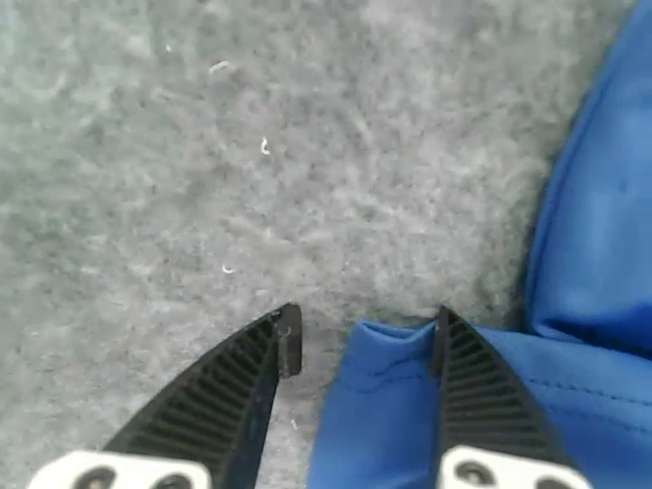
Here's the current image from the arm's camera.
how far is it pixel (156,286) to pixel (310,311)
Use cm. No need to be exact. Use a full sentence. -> The real-world distance between pixel (156,286) and pixel (310,311) is approximately 4 cm.
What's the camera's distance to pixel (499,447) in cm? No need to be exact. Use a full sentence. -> Pixel (499,447) appears at a camera distance of 8 cm.
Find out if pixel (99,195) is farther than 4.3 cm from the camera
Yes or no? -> Yes.
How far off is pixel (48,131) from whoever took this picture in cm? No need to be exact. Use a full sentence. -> Pixel (48,131) is at a depth of 10 cm.
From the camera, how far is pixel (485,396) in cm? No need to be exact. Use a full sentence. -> Pixel (485,396) is at a depth of 9 cm.
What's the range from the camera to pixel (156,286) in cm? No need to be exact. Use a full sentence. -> Pixel (156,286) appears at a camera distance of 11 cm.
